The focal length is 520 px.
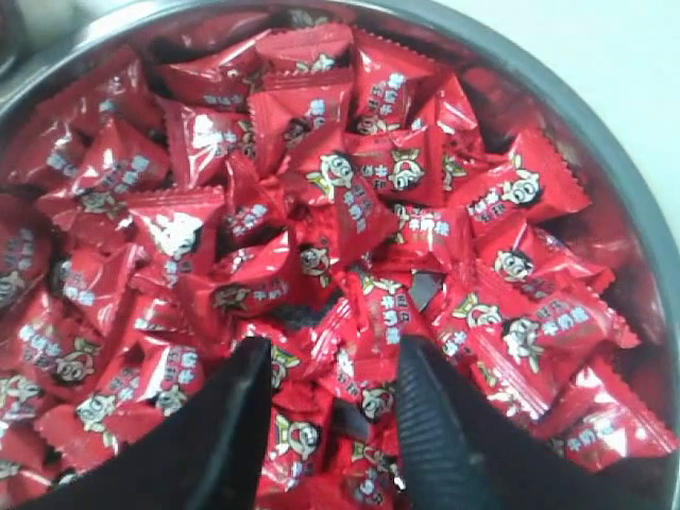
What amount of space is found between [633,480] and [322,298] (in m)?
0.104

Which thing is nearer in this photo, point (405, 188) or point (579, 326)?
point (579, 326)

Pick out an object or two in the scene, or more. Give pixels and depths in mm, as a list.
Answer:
- red candies (352, 203): 158 mm

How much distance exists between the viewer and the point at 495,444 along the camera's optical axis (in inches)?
2.95

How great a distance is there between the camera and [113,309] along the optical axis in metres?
0.165

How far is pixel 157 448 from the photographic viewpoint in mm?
72

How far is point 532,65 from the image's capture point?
158mm

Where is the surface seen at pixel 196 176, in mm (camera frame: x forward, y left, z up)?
(172, 47, 18)

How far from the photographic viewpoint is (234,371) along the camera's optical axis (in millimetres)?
96

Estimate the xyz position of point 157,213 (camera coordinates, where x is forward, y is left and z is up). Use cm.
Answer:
(16.2, 5.6, 0.6)

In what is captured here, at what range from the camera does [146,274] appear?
16.6 cm

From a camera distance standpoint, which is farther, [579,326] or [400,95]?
[400,95]

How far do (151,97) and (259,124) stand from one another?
0.134 ft

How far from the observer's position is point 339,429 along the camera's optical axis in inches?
6.75

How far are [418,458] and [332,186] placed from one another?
3.19 inches

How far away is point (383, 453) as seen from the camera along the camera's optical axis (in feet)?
0.533
